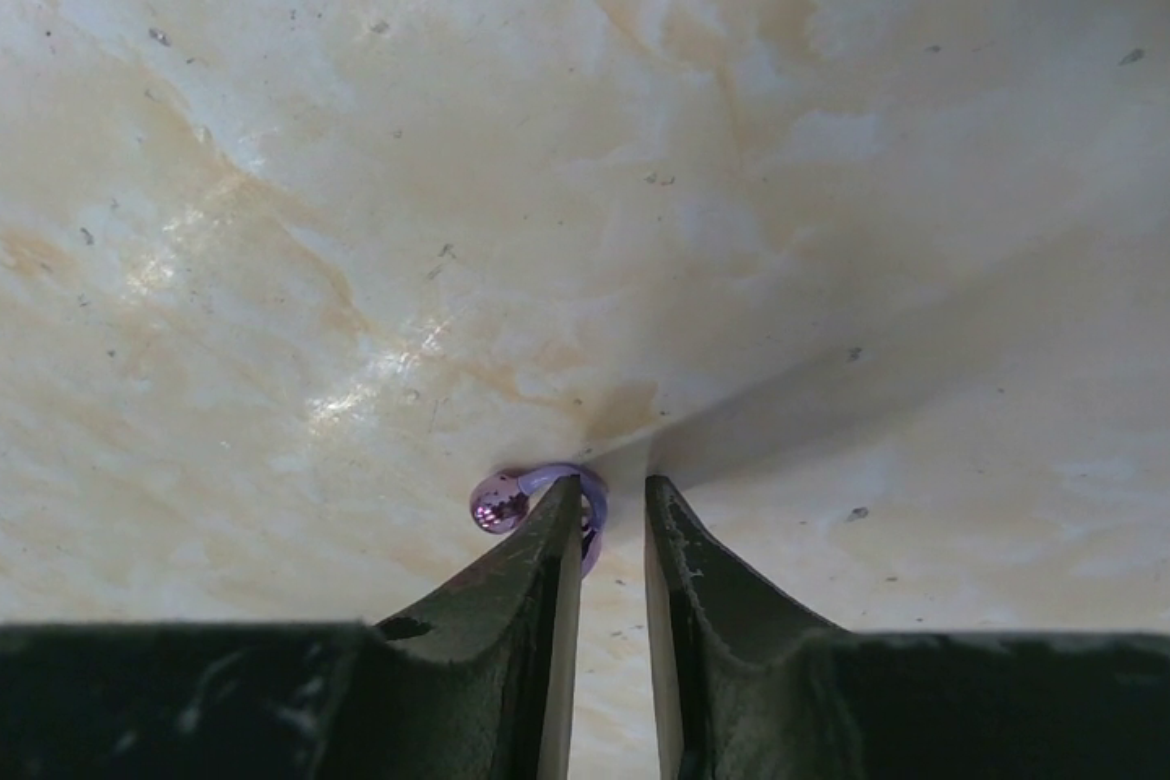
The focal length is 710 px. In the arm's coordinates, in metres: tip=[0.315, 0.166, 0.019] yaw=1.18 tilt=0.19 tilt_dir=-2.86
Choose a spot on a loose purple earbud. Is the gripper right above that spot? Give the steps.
Loose purple earbud: at (502, 502)
Where the gripper would land: (616, 478)
Offset right in the image ≈ -0.024 m
Offset up in the image ≈ -0.009 m
Image right, in the arm's axes = (cos(yaw), sin(yaw)) = (cos(1.18), sin(1.18)) = (0.381, 0.925)
Image up, in the arm's axes = (-sin(yaw), cos(yaw)) = (-0.925, 0.381)
Move = offset right × image right + offset up × image up = -0.024 × (0.381, 0.925) + (-0.009) × (-0.925, 0.381) = (-0.001, -0.026) m
Target = tip + move = (0.315, 0.166) + (-0.001, -0.026) = (0.314, 0.140) m
Distance to move = √((-0.001)² + (-0.026)²) = 0.026 m
Lined up (within 0.02 m)? 0.026 ≥ 0.02, so no
